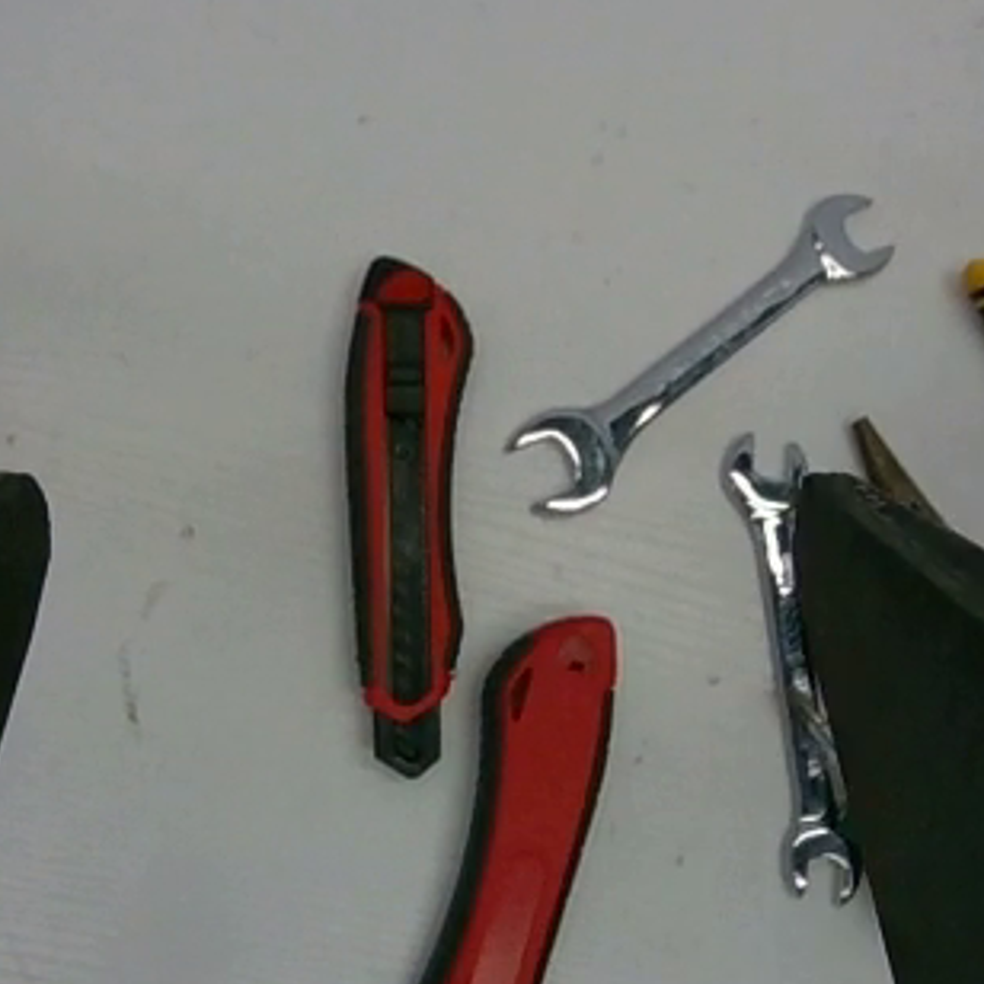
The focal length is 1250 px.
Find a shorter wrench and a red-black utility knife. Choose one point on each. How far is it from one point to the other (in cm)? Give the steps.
Shorter wrench: pixel (765, 499), depth ≈ 41.8 cm
Red-black utility knife: pixel (410, 340), depth ≈ 39.4 cm
Difference in the image plane ≈ 12.9 cm
Depth difference = 41.8 − 39.4 = 2.4 cm
Total distance = √(difference in the image plane² + depth difference²) = √(12.9² + 2.4²) = 13.1 cm
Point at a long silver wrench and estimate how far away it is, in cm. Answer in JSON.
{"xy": [595, 436], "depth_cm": 41.1}
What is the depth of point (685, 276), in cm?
43.8
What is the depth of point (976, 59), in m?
0.489
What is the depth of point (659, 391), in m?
0.419
